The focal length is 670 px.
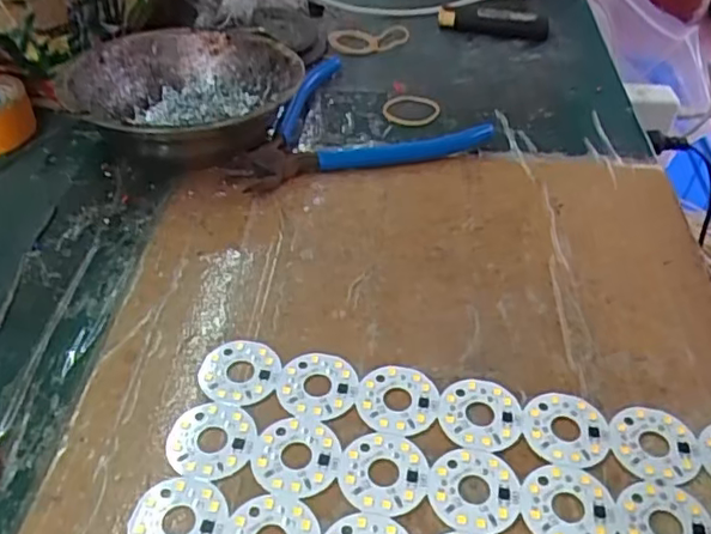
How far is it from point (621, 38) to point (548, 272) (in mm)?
386

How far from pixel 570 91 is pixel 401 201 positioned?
0.573 feet

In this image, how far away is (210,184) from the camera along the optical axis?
34.8cm

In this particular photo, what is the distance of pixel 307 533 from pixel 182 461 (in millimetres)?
51

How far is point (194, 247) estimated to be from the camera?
1.029 feet

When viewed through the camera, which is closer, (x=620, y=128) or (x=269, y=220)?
(x=269, y=220)

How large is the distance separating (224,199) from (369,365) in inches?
5.09

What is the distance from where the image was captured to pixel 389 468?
23.1cm

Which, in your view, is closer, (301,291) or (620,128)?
(301,291)

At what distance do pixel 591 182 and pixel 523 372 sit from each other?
14.4cm

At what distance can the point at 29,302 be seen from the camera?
0.959 feet

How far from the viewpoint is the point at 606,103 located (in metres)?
0.43

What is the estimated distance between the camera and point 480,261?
31.1 cm

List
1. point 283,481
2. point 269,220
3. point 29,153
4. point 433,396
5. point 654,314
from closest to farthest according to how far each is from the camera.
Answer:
point 283,481 < point 433,396 < point 654,314 < point 269,220 < point 29,153

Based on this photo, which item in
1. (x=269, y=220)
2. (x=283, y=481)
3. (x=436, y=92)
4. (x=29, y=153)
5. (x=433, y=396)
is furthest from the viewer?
(x=436, y=92)

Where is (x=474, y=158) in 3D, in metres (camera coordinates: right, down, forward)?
(0.066, -0.060, 0.374)

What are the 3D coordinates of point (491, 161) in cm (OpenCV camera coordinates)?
(7.6, -5.9, 37.4)

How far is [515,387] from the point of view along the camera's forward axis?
25.8 cm

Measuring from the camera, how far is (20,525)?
0.710 feet

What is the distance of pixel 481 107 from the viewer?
0.42 m

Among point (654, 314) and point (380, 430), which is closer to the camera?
point (380, 430)

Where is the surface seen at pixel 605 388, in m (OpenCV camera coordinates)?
(0.096, 0.047, 0.257)
